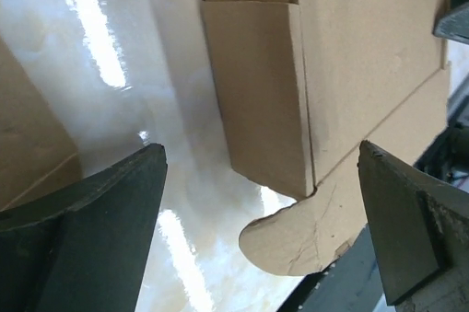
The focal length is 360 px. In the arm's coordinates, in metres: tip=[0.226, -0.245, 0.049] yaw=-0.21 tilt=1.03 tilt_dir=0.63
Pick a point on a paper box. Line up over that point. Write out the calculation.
Paper box: pixel (328, 59)
Where the gripper would land: (202, 136)
Offset right in the picture ≈ 0.027 m
Offset up in the picture ≈ 0.037 m
Picture right, in the arm's axes = (cos(yaw), sin(yaw)) = (cos(-0.21), sin(-0.21)) = (0.978, -0.208)
Picture up, in the arm's axes = (-sin(yaw), cos(yaw)) = (0.208, 0.978)
Move = offset right × picture right + offset up × picture up = 0.027 × (0.978, -0.208) + 0.037 × (0.208, 0.978) = (0.034, 0.031) m
Goal = tip + move = (0.226, -0.245) + (0.034, 0.031) = (0.260, -0.214) m
Distance to move = √(0.034² + 0.031²) = 0.046 m
Already lined up (within 0.02 m)? 0.046 ≥ 0.02, so no
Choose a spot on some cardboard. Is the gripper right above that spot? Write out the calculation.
Cardboard: pixel (17, 151)
Where the gripper would land: (202, 136)
Offset right in the picture ≈ -0.079 m
Offset up in the picture ≈ 0.011 m (as if seen from straight overhead; perspective puts the point's pixel below the landing spot)
Picture right, in the arm's axes = (cos(yaw), sin(yaw)) = (cos(-0.21), sin(-0.21)) = (0.978, -0.208)
Picture up, in the arm's axes = (-sin(yaw), cos(yaw)) = (0.208, 0.978)
Move = offset right × picture right + offset up × picture up = -0.079 × (0.978, -0.208) + 0.011 × (0.208, 0.978) = (-0.075, 0.027) m
Goal = tip + move = (0.226, -0.245) + (-0.075, 0.027) = (0.151, -0.218) m
Distance to move = √((-0.075)² + 0.027²) = 0.080 m
Lined up (within 0.02 m)? 0.080 ≥ 0.02, so no
